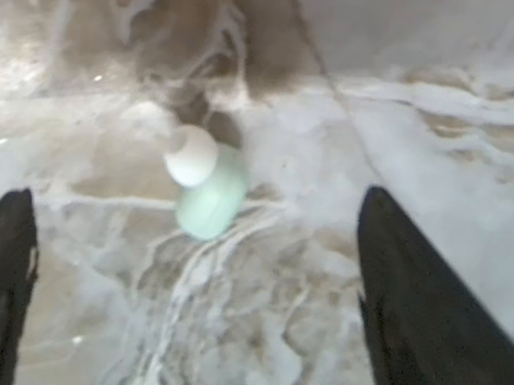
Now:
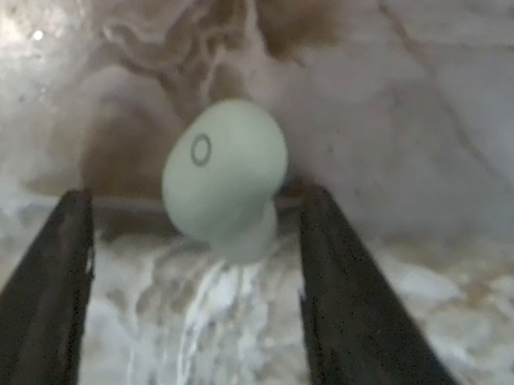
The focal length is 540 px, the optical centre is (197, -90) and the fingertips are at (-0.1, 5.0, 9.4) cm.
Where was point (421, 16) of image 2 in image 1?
[346, 78]
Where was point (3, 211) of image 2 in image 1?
[50, 207]
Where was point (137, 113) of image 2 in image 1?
[157, 136]
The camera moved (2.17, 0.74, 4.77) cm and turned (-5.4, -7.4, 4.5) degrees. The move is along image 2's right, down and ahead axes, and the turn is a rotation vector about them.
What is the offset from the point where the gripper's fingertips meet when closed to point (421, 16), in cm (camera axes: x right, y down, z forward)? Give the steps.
In image 1: (346, 78)
Lens distortion: small, but non-square pixels can throw off triangulation
Estimated depth ≈ 8.6 cm
Right of the camera = (x − centre x) × depth / focal length = (421 − 197) × 8.6 / 540 = 3.6 cm
Down from the camera = (y − centre y) × depth / focal length = (16 − (-90)) × 8.6 / 540 = 1.7 cm
From the fingertips = (right, down, depth) − fingertips = (3.6, 1.7, 8.6) − (-0.1, 5.0, 9.4) = (3.7, -3.3, -0.8) cm
Between the fingers? no
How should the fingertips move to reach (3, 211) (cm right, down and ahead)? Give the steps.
In image 1: (50, 207)
Lens distortion: small
Corrected for the turn = (50, 207) rotated by (5.4, 7.4, -4.5) degrees = (148, 145)
Disparity in x = 148 − 3 = 145 px
Pixels from centre = 148 − 197 = -49 px
Depth = (focal length × move right − pixels from centre × move ahead) / disparity = (540 × 2.17 − (-49) × 4.77) / 145 = (1171.8 − (-233.73)) / 145 = 1405.53 / 145 = 9.7 cm
Right of the camera ≈ -3.5 cm
Down from the camera ≈ 5.1 cm
From the fingertips = (right, down, depth) − fingertips = (-3.5, 5.1, 9.7) − (-0.1, 5.0, 9.4) = (-3.4, 0.1, 0.3) cm
Between the fingers? maybe
